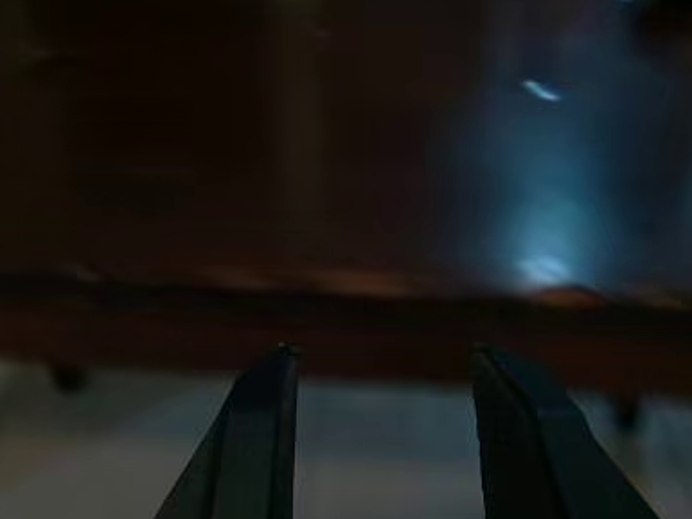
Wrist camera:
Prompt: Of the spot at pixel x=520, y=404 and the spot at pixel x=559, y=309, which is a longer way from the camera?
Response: the spot at pixel x=559, y=309

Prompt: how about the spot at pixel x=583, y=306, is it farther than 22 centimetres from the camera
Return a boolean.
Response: true

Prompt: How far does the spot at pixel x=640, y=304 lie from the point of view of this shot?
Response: 29.6 centimetres

